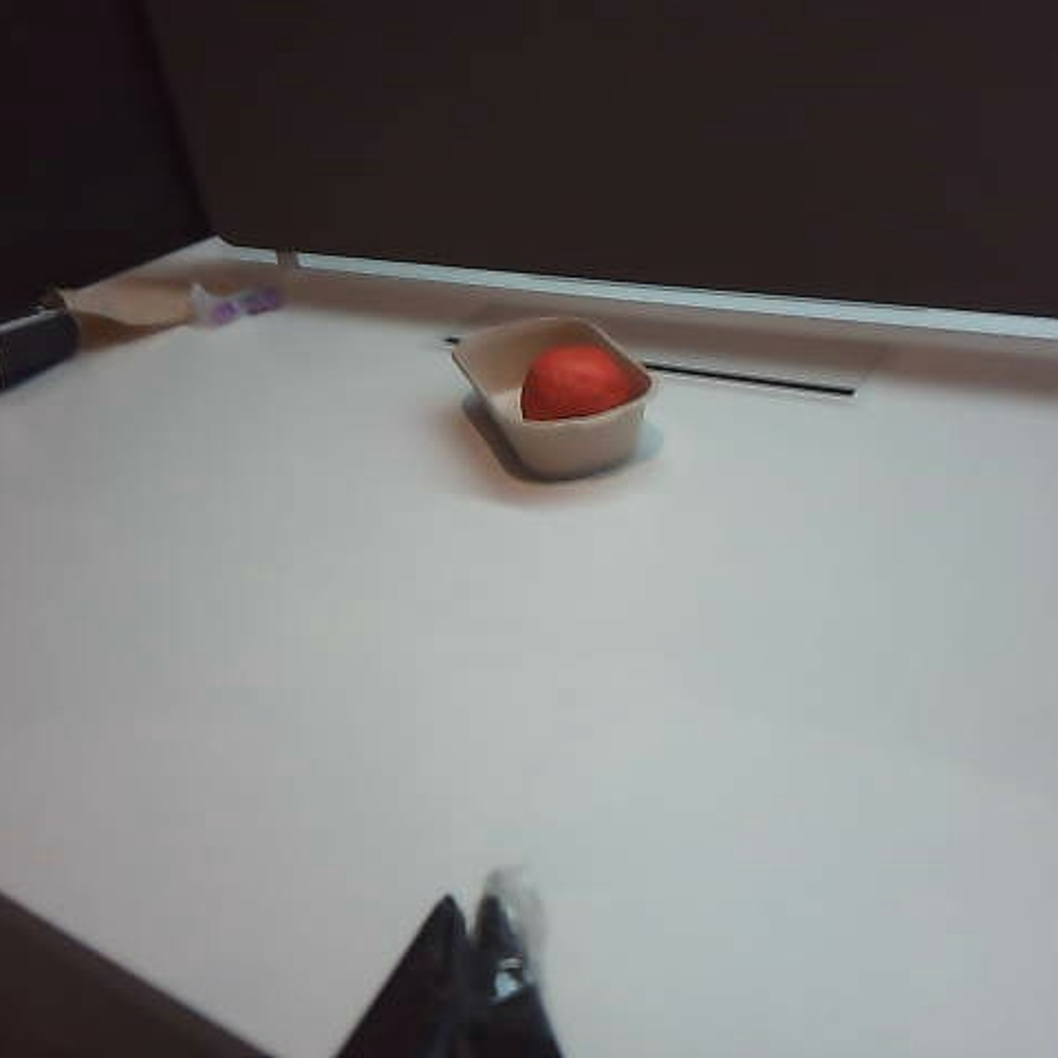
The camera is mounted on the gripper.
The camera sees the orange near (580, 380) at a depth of 63.9 centimeters.
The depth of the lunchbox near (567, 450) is 63.6 centimeters.
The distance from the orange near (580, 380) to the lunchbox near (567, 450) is 4.6 centimeters.
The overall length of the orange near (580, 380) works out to 8.3 centimeters.
